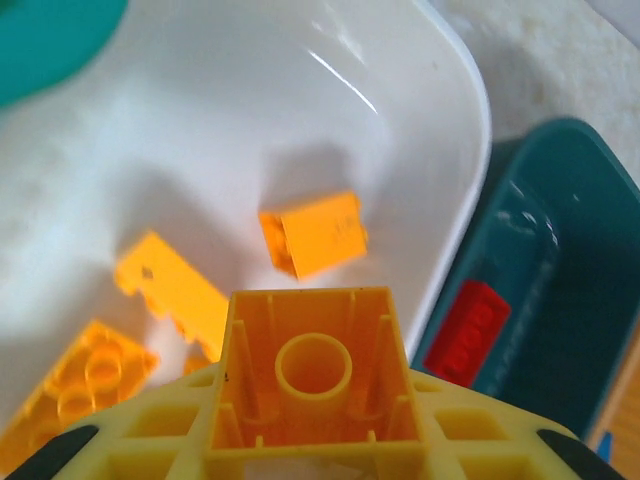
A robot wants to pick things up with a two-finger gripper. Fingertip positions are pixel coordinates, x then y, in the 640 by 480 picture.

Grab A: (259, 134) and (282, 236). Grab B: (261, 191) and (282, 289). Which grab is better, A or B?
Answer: B

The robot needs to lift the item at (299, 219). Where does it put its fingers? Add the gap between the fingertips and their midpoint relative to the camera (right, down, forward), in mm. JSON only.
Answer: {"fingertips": [[248, 254], [345, 182]], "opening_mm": 64, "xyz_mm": [-7, -13, 200]}

